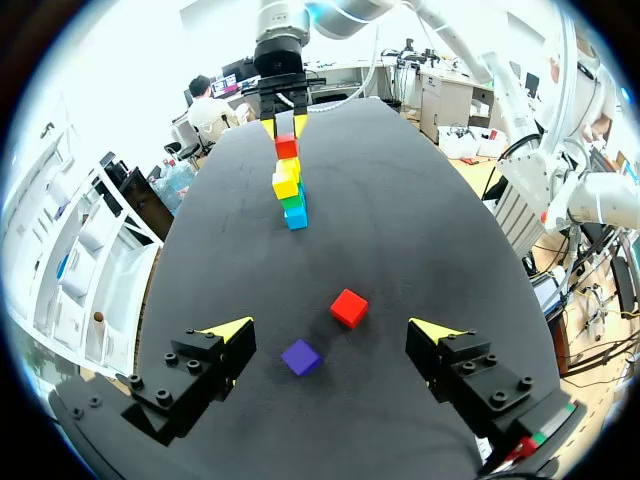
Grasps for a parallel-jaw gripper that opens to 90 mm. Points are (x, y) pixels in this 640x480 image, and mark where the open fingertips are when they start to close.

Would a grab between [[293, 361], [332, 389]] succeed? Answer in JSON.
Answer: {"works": false, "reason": "finger_hits_object"}

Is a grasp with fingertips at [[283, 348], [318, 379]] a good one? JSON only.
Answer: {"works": true}

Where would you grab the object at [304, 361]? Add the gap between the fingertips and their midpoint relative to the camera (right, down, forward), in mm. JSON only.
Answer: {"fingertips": [[290, 343], [321, 375]], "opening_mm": 53, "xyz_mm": [-28, 130, 214]}

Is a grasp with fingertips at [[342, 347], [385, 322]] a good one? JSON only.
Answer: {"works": false, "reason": "misses"}

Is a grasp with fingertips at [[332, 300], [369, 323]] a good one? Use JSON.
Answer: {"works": true}

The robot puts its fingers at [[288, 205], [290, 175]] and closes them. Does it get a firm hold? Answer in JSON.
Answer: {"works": false, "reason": "finger_hits_object"}

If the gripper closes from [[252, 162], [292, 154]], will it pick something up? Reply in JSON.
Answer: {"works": false, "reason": "slips"}

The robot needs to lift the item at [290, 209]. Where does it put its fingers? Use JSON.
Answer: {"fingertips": [[265, 195], [313, 182]]}

